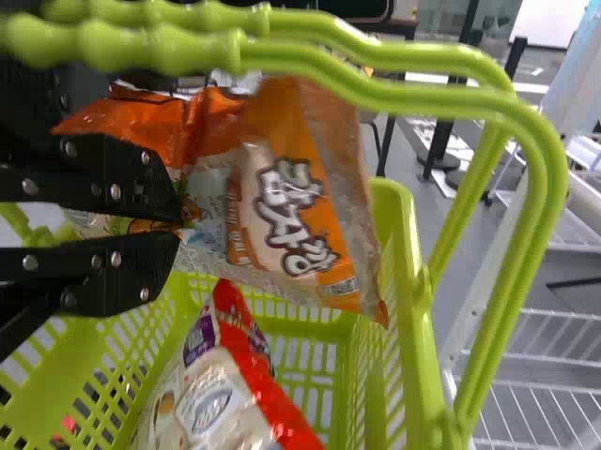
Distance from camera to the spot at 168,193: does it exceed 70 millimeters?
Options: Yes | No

Yes

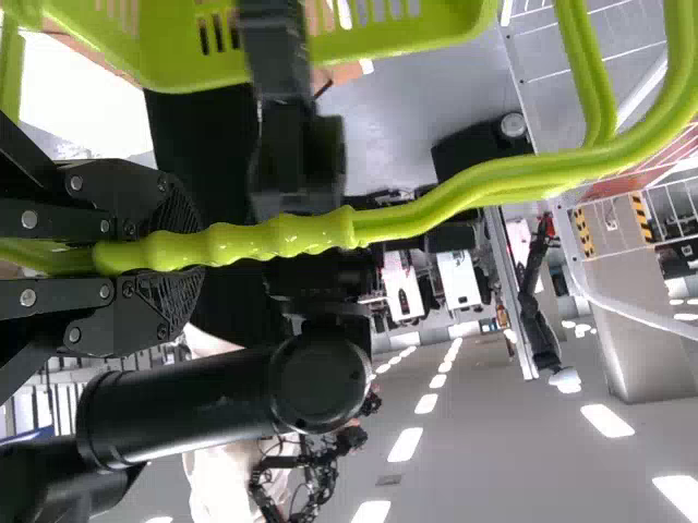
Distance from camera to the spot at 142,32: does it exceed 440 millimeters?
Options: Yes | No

No

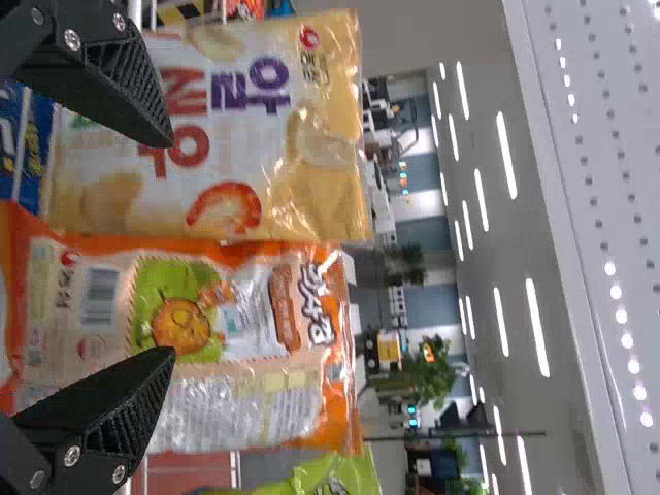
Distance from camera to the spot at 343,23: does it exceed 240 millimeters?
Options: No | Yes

Yes

